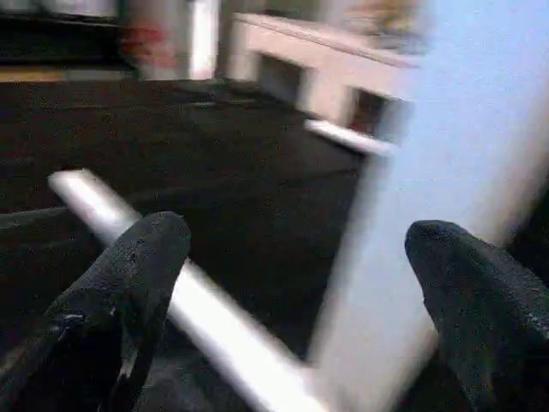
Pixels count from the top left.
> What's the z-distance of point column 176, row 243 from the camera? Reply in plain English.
I'd say 9 centimeters.
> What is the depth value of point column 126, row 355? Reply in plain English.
It's 7 centimeters away.
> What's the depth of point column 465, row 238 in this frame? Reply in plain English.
It's roughly 8 centimeters from the lens.
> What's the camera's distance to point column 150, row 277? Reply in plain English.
Point column 150, row 277 sits about 8 centimeters away.
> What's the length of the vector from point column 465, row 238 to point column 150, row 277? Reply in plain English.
They're about 7 centimeters apart.
